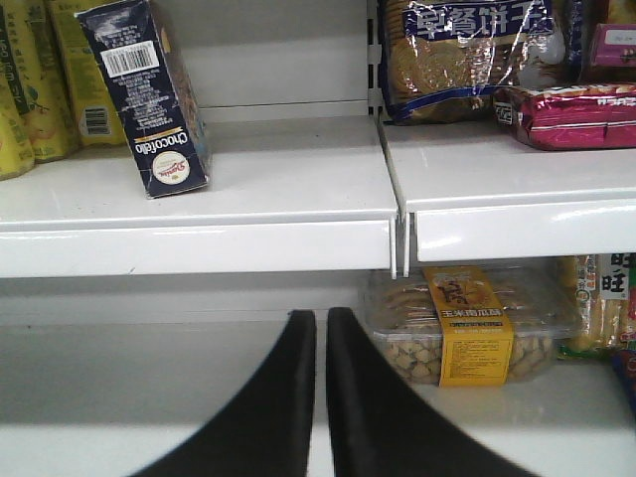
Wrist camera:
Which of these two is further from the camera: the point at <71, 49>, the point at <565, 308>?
the point at <565, 308>

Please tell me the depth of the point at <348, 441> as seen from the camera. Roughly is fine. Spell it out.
seventy-two millimetres

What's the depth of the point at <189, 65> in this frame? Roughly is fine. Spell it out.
five hundred ninety-seven millimetres

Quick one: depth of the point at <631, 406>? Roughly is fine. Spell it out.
five hundred nineteen millimetres

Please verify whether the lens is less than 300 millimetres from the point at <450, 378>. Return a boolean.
false

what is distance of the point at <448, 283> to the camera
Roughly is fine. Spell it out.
six hundred eleven millimetres

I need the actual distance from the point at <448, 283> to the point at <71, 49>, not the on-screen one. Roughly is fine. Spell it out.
four hundred ninety-two millimetres

